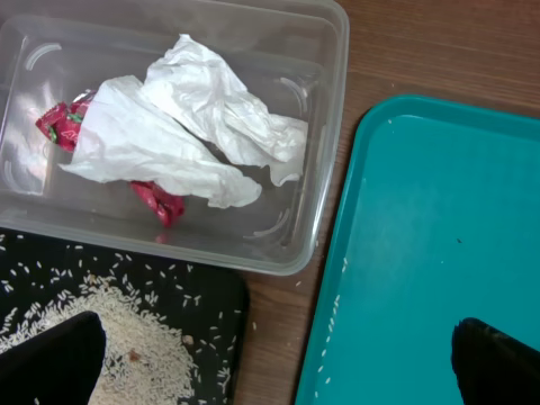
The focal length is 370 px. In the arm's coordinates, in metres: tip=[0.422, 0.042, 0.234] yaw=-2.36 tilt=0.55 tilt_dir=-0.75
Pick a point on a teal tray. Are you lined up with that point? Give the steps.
Teal tray: at (487, 225)
Spot straight below the gripper: (284, 276)
Gap right in the image ≈ 0.180 m
Gap up in the image ≈ 0.035 m
Image right, in the arm's axes = (cos(yaw), sin(yaw)) = (cos(-2.36), sin(-2.36)) = (-0.710, -0.704)
Image up, in the arm's axes = (-sin(yaw), cos(yaw)) = (0.704, -0.710)
Move = gap right · image right + gap up · image up = 0.180 · (-0.710, -0.704) + 0.035 · (0.704, -0.710) = (-0.103, -0.152) m
New position = tip + move = (0.422, 0.042) + (-0.103, -0.152) = (0.319, -0.110) m
Length of the move = √((-0.103)² + (-0.152)²) = 0.184 m
Lined up (within 0.02 m)? 0.184 ≥ 0.02, so no
